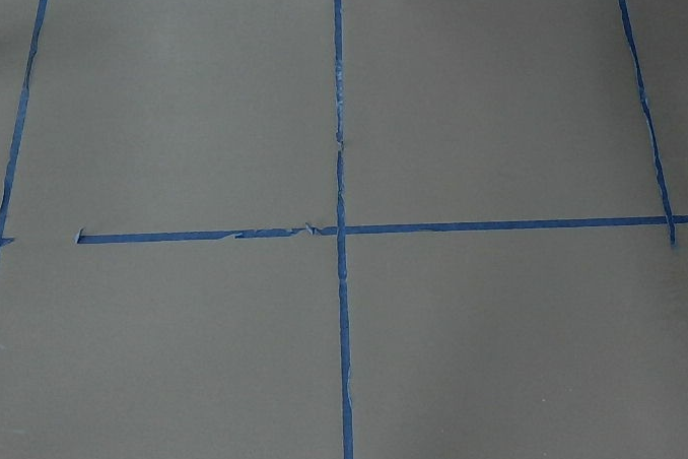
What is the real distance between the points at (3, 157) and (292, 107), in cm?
35.3
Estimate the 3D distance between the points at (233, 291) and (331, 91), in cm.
28.2
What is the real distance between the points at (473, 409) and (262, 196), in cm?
34.4
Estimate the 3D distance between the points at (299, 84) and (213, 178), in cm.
16.6
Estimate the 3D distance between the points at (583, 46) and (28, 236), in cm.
74.1
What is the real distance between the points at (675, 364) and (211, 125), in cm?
61.6
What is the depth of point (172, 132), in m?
0.88
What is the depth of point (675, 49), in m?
0.96
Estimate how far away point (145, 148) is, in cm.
87.0
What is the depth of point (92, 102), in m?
0.89
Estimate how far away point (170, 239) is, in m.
0.82
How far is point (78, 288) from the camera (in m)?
0.79
